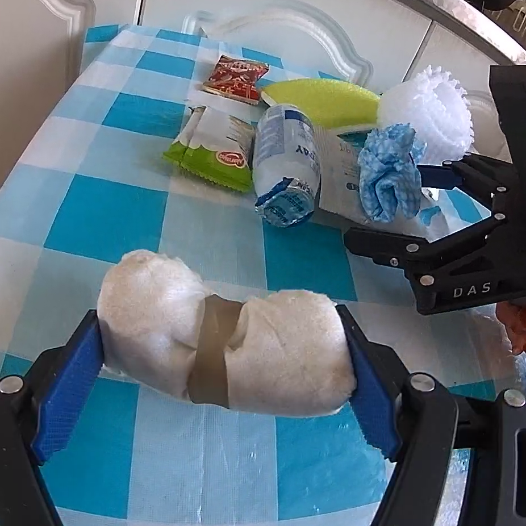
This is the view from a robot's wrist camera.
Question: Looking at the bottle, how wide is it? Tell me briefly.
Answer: Somewhere near 3.9 centimetres.

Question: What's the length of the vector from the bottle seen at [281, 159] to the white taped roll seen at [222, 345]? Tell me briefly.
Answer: Estimated: 12.5 centimetres.

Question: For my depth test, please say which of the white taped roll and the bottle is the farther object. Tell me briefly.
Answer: Probably the bottle.

